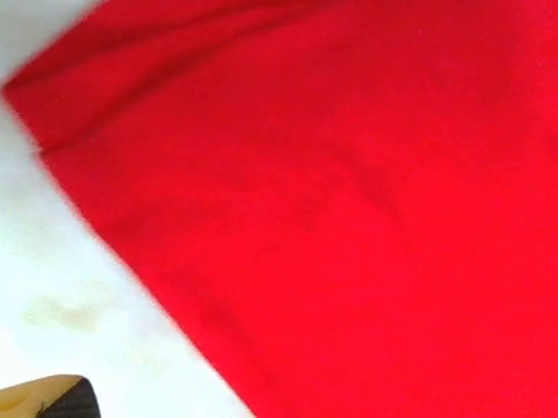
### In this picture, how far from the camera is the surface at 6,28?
14.4 centimeters

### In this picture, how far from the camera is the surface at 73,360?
16.4 centimeters

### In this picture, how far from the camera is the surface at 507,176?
20.0 centimeters

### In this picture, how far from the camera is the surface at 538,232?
21.0 centimeters

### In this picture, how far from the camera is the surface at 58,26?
14.8 centimeters

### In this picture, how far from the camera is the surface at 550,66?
19.8 centimeters

